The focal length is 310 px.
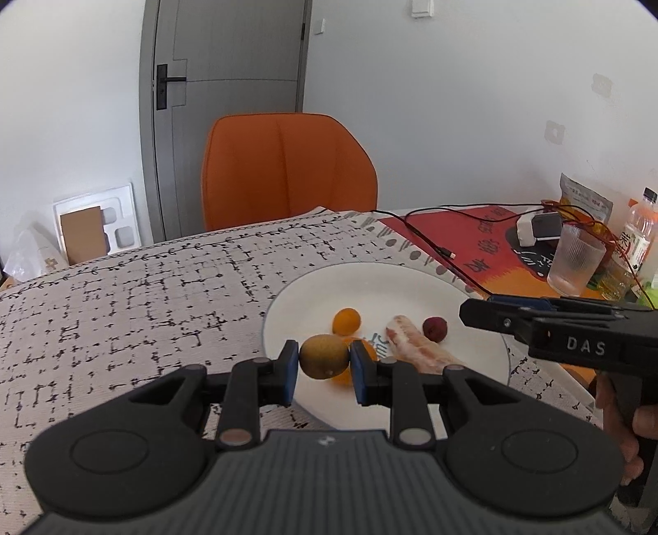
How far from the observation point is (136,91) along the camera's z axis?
1.059m

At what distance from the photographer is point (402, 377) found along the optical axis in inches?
3.60

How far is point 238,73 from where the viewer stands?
1281mm

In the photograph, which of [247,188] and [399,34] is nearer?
[247,188]

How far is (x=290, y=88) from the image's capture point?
57.90 inches

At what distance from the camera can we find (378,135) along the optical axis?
3.754 feet

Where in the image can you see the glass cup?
(580, 265)

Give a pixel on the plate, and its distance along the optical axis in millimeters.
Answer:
[312,288], 291 millimeters

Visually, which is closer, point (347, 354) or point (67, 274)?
point (347, 354)

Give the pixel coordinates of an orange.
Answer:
[369,347]

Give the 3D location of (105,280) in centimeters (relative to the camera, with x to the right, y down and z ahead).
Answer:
(-27.8, 0.8, 31.2)

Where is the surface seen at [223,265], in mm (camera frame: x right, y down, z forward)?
(-124, -11, 357)

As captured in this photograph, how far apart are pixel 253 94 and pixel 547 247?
150.4 centimetres

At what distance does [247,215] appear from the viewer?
659 mm

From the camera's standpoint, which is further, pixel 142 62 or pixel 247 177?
pixel 142 62

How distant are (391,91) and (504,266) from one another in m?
0.888

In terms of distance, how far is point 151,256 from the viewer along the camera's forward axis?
367 mm

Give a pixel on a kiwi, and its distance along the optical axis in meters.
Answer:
(323,356), 0.137 meters

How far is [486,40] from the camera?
0.611 meters

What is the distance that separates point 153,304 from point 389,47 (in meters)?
1.193

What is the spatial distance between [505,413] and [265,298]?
10.88 inches
